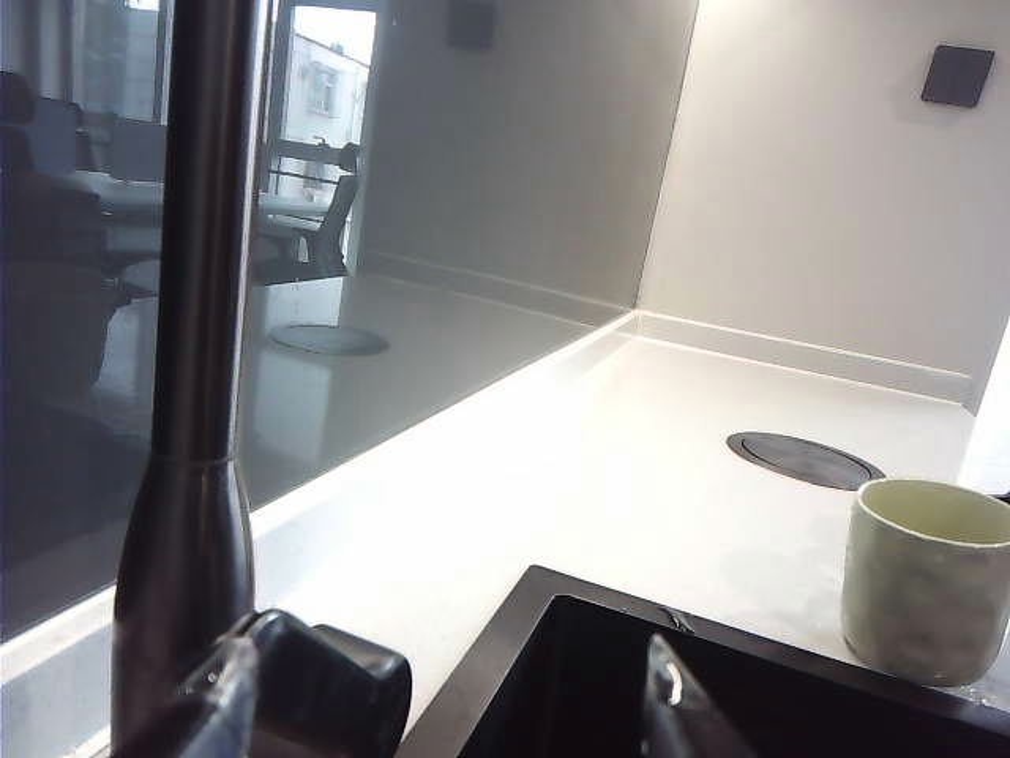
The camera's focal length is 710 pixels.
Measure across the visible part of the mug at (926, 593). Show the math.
Physical size ~ 12.8 cm
Edge pixels: (919, 682), (936, 482)
Size in pixels = sqrt((936 - 919)**2 + (682 - 482)**2) = 201 px
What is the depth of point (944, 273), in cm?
114.3
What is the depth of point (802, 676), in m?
0.402
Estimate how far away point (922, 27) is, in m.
1.081
